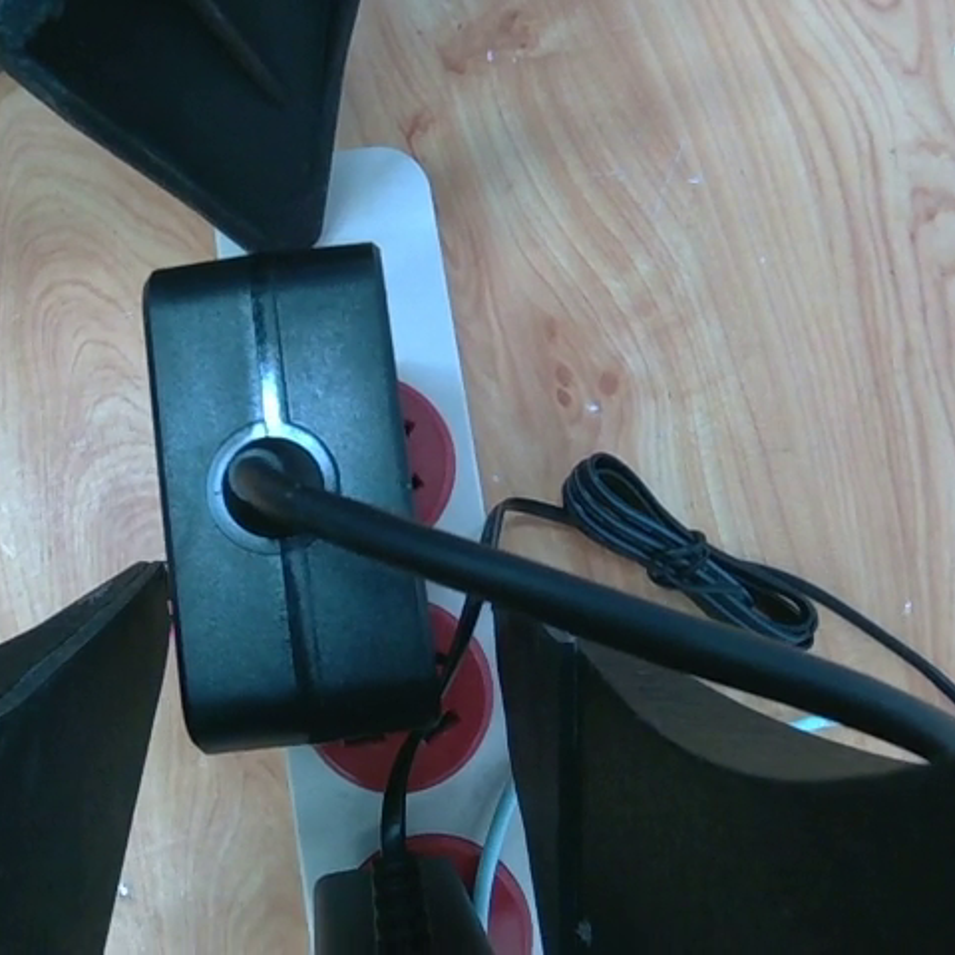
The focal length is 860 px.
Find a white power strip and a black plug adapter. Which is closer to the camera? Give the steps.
White power strip: pixel (381, 209), depth ~ 17.6 cm
Black plug adapter: pixel (299, 617), depth ~ 10.2 cm
Compare the depths: 10.2 < 17.6
Closer to the camera: black plug adapter
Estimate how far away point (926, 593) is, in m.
0.197
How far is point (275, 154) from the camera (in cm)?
14.7
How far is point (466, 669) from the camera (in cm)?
16.3
